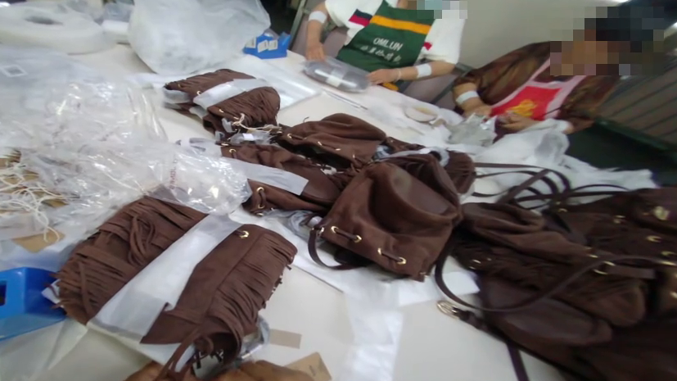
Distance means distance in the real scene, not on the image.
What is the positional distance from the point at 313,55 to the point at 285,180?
108.5 cm

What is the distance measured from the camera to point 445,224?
0.552m

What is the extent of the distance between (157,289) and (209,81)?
2.135 ft

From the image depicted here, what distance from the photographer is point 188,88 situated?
56.1 centimetres

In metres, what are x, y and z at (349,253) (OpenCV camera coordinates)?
(0.016, 0.151, 0.482)

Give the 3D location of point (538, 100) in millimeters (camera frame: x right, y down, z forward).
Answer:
(826, -517, 1497)

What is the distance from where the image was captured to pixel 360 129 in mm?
670

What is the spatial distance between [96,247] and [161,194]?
0.361ft

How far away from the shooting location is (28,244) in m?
0.210

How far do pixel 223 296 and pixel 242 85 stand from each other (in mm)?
641

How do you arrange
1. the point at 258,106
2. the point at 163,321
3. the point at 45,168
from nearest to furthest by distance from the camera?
the point at 163,321 < the point at 45,168 < the point at 258,106

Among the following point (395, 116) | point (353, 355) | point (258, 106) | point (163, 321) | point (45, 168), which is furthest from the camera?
point (395, 116)

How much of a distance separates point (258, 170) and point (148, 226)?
24.6cm

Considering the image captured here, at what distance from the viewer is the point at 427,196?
0.552 metres

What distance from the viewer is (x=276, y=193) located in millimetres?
438

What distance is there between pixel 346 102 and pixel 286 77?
25.9 cm

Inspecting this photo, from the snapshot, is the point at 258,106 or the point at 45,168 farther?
the point at 258,106

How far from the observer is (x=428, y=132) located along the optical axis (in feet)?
3.554

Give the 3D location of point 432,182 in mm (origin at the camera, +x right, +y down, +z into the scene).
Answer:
(176, -20, 606)

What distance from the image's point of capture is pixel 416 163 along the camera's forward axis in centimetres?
63.4

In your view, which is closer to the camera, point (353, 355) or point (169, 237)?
point (169, 237)

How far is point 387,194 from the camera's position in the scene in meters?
0.472

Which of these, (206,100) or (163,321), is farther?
(206,100)
